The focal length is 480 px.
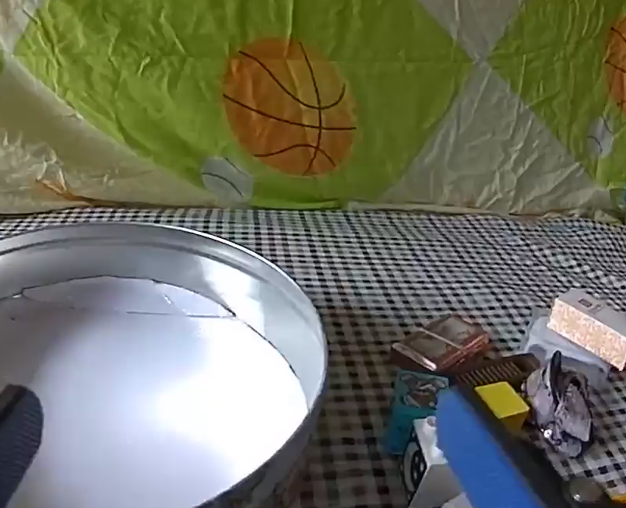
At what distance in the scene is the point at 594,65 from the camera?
1.907 feet

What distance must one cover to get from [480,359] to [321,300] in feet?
0.467

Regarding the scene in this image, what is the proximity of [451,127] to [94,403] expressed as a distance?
1.668 ft

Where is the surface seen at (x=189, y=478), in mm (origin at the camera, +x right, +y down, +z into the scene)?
(-58, 113, 213)

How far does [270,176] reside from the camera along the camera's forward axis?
21.82 inches

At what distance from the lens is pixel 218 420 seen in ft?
0.832

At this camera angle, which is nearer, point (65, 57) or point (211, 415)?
point (211, 415)

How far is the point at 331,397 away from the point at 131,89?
378 millimetres

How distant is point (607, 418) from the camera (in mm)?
285

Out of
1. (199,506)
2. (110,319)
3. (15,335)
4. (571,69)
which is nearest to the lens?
(199,506)

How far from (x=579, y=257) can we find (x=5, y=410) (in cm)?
62.7

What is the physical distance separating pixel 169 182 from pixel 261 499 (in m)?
0.442

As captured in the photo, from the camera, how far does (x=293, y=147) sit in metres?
0.535

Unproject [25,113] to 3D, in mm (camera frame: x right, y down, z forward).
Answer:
(-321, -162, 451)

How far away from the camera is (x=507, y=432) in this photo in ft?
0.304

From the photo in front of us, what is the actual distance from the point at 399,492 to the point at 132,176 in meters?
0.451

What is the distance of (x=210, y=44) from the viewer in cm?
46.0

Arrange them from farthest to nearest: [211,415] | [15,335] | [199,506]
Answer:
[15,335], [211,415], [199,506]

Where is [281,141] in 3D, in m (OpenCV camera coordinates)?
(-0.034, -0.127, 0.528)

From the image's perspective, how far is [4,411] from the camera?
0.082 meters

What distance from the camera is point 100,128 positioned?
48.3 cm

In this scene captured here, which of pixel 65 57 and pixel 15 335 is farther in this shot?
pixel 65 57

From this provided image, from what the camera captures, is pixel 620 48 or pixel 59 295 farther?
pixel 620 48
